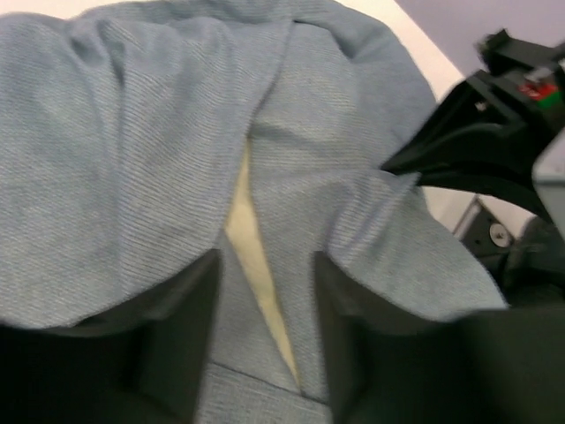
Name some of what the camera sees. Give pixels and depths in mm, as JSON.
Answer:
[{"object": "cream pillow", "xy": [252, 238], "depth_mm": 234}]

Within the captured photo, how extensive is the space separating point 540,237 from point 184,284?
32.8 cm

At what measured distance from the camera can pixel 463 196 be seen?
427 mm

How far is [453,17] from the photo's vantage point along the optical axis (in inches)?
20.33

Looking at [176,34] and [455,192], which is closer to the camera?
[176,34]

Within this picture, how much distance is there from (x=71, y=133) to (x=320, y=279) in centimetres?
17.9

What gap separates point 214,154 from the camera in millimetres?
232

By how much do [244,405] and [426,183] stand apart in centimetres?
17.9

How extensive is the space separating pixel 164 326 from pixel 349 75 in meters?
0.27

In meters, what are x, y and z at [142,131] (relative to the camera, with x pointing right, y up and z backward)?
(-0.084, 0.048, -0.212)

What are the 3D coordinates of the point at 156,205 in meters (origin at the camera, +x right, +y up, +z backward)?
(-0.073, 0.003, -0.205)

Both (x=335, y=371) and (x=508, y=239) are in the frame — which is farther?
(x=508, y=239)

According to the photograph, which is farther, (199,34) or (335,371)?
(199,34)

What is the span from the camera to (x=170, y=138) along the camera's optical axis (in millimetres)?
222

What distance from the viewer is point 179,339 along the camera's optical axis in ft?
0.30

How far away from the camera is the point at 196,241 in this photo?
210 millimetres

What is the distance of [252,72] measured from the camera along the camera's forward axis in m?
0.26

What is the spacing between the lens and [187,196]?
21.5 centimetres
